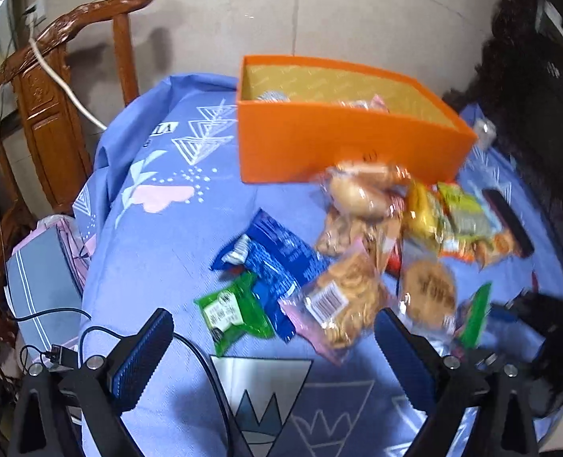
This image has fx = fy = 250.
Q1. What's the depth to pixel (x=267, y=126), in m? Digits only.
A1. 0.243

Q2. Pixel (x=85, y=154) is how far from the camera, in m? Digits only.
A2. 0.413

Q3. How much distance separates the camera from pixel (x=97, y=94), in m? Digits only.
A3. 0.445

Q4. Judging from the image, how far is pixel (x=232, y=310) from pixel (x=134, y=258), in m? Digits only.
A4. 0.143

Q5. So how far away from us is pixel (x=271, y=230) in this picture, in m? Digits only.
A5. 0.229

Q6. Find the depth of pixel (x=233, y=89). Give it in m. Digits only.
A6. 0.480

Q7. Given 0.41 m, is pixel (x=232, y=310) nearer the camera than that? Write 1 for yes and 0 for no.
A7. 1

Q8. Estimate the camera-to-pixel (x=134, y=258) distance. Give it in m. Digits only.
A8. 0.240

